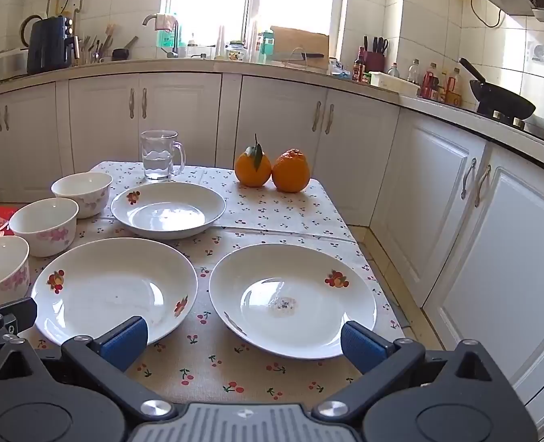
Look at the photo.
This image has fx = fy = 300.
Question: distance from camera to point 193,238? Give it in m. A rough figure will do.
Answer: Approx. 0.42 m

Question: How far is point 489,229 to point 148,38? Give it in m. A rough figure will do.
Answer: Approx. 1.89 m

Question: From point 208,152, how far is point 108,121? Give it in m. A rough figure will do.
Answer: Approx. 0.51 m

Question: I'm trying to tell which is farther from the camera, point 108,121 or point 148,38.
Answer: Point 148,38

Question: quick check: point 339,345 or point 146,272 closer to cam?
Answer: Point 339,345

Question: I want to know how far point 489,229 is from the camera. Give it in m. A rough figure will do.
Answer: Approx. 0.74 m

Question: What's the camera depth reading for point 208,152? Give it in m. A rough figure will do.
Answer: Approx. 1.34 m

